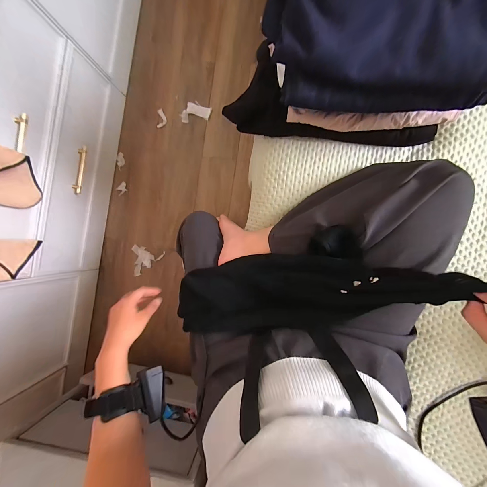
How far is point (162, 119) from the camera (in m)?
1.002
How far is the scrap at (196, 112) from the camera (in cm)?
97.9
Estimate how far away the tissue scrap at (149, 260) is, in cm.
99.3
